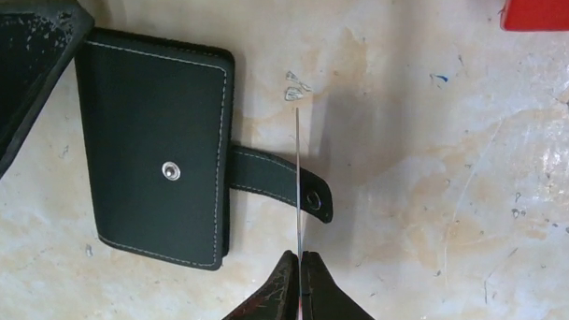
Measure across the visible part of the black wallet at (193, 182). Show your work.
Actual size ≈ 10.8 cm
Endpoints: (176, 42), (204, 268)
Apparent size = √((204 − 176)² + (268 − 42)²) = 228 px
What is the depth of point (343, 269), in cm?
19.6
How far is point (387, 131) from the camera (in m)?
0.161
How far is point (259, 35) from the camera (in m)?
0.161
